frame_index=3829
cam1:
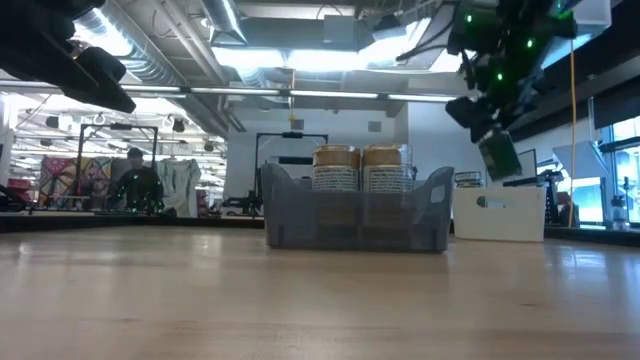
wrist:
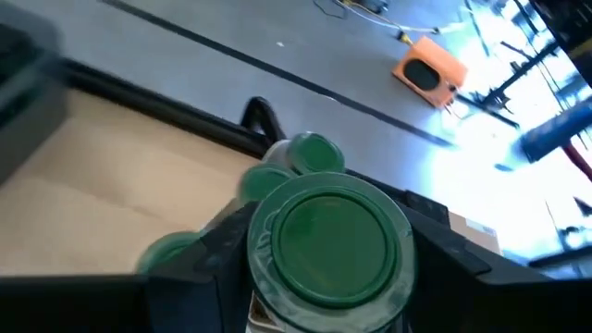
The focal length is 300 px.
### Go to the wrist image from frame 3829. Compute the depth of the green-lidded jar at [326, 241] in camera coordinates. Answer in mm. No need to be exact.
About 76 mm from the camera.

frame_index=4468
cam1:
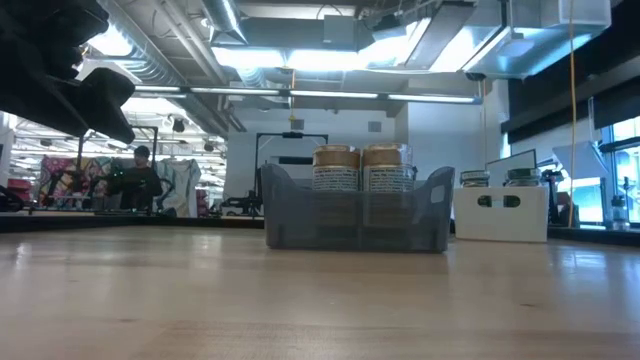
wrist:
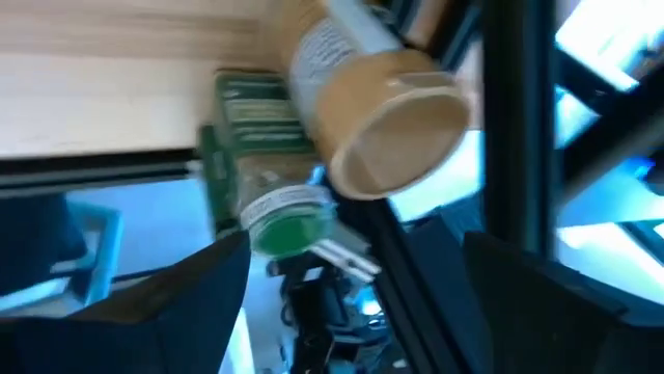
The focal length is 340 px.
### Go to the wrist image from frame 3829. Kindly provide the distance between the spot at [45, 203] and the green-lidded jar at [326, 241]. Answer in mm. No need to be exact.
They're about 277 mm apart.

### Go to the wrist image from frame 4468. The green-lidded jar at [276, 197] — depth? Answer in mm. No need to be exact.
It's roughly 149 mm from the lens.

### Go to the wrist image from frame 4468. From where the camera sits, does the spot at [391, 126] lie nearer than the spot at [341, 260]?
yes

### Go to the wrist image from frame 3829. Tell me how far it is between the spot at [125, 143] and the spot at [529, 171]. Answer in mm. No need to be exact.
Around 2509 mm, point to point.

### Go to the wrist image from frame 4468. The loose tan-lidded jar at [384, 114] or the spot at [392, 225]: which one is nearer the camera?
The nearer one is the loose tan-lidded jar at [384, 114].

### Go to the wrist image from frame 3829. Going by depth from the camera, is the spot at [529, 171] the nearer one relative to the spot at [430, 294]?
no

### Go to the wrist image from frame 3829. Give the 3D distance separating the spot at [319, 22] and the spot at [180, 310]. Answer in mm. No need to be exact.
~2541 mm

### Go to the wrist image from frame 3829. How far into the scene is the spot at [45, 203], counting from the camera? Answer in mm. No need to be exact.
Close to 248 mm.

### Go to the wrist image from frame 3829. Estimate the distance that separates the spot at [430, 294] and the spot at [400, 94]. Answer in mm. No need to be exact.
I get 2201 mm.

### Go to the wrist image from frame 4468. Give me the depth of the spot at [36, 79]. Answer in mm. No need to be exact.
The camera is 175 mm from the spot at [36, 79].

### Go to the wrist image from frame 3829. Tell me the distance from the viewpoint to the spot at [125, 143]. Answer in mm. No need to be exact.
Somewhere near 301 mm.

